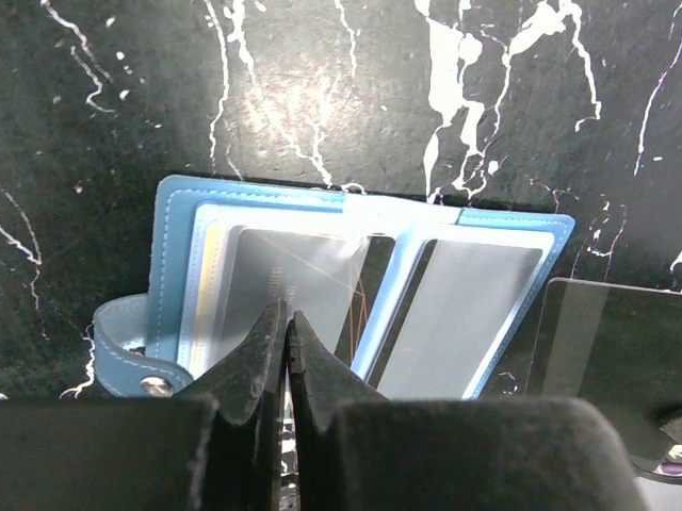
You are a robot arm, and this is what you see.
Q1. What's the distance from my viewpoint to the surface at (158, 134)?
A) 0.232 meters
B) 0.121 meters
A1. B) 0.121 meters

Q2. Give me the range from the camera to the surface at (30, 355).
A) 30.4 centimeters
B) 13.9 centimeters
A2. B) 13.9 centimeters

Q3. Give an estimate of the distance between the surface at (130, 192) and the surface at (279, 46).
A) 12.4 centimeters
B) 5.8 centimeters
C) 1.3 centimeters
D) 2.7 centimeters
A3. B) 5.8 centimeters

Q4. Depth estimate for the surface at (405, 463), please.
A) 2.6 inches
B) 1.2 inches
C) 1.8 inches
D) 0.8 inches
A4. B) 1.2 inches

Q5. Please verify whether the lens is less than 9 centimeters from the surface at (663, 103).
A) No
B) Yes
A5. A) No

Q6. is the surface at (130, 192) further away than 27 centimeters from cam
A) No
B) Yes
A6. A) No

